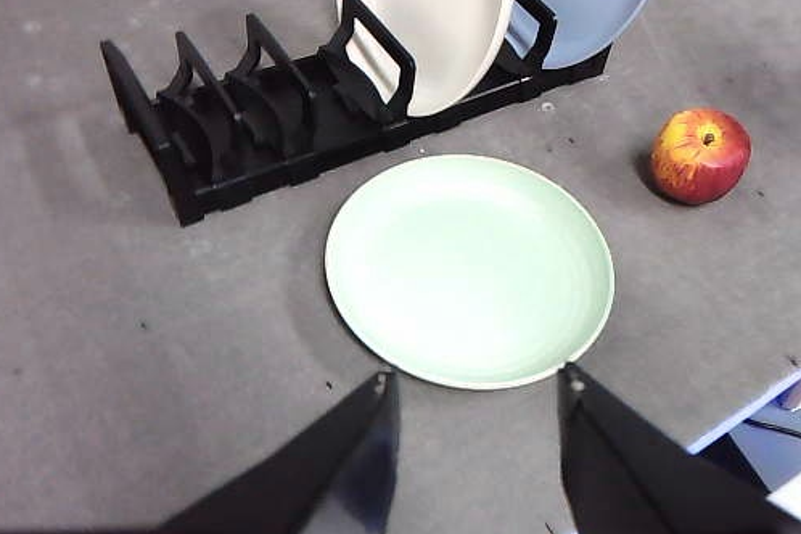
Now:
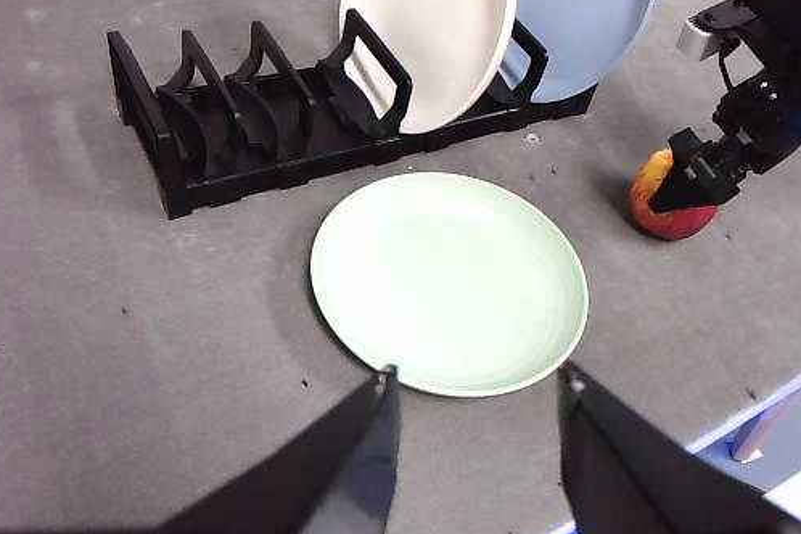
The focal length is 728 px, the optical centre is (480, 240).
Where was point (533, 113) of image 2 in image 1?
[546, 80]
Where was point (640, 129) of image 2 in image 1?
[661, 86]
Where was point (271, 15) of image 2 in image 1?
[269, 2]
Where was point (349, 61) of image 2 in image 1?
[351, 44]
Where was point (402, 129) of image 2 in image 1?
[410, 112]
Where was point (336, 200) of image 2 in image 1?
[348, 193]
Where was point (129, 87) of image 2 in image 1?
[126, 99]
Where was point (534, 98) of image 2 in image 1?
[546, 65]
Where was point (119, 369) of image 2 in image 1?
[143, 385]
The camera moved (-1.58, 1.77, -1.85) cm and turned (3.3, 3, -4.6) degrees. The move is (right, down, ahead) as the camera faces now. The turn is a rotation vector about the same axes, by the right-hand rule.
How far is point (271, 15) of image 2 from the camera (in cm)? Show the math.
Same point in image 1: (269, 2)
Lens distortion: small
Corrected for the turn = (269, 2) rotated by (-3.3, -3, 4.6) degrees = (249, 27)
Disparity in x = 249 - 271 = -22 px
Pixels from centre = 249 - 480 = -231 px
Depth = (focal length * move right - pixels from centre * move ahead) / disparity = (728 * (-1.58) - (-231) * (-1.85)) / (-22) = (-1150.24 - 427.35) / (-22) = -1577.59 / (-22) = 71.7 cm
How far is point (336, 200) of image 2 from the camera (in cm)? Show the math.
Same point in image 1: (348, 193)
Lens distortion: small
Corrected for the turn = (348, 193) rotated by (-3.3, -3, 4.6) degrees = (311, 223)
Disparity in x = 311 - 336 = -25 px
Pixels from centre = 311 - 480 = -169 px
Depth = (focal length * move right - pixels from centre * move ahead) / disparity = (728 * (-1.58) - (-169) * (-1.85)) / (-25) = (-1150.24 - 312.65) / (-25) = -1462.89 / (-25) = 58.5 cm
